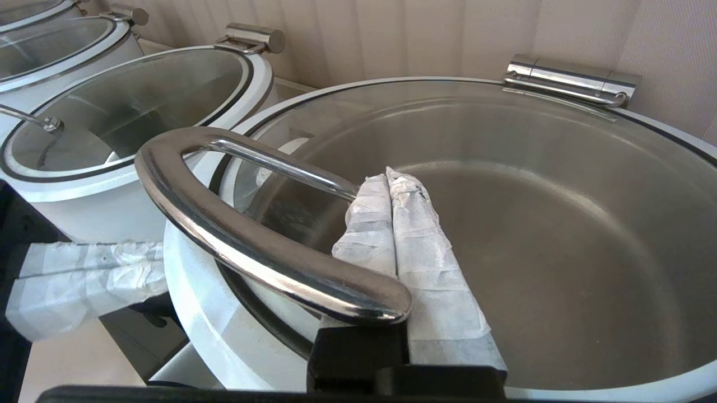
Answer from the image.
Tell me the distance from the viewpoint to the spot at pixel x=618, y=174. Report lengths in millimetres. -> 253
Tell me the distance from the viewpoint to the spot at pixel x=96, y=213. Report lengths in millimetres. -> 357
The spot at pixel x=618, y=174 to the spot at pixel x=350, y=101, how far in millimetres? -> 205
